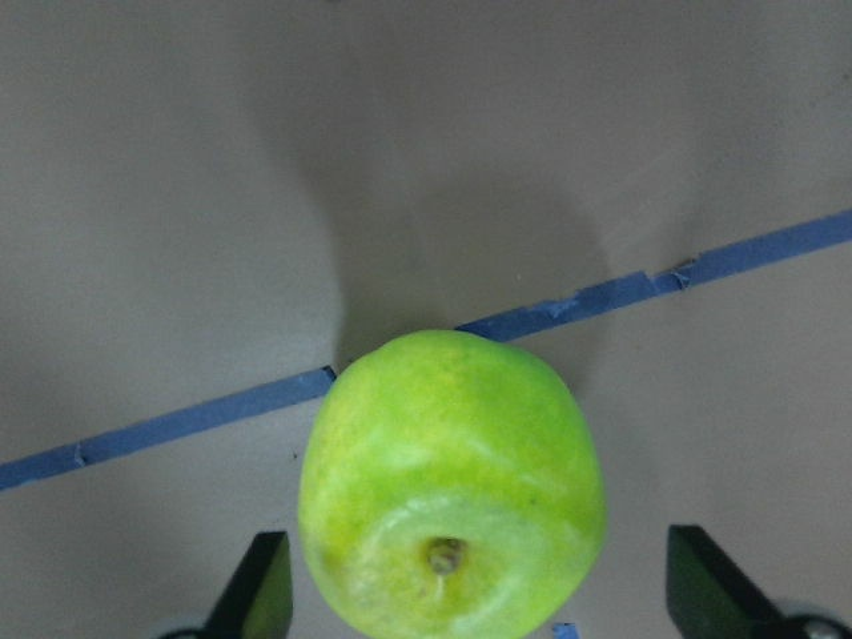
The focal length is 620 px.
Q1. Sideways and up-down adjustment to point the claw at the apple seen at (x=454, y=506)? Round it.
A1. Lining up the fingers on the apple seen at (x=454, y=506) means moving them 0.01 metres left and 0.02 metres up.

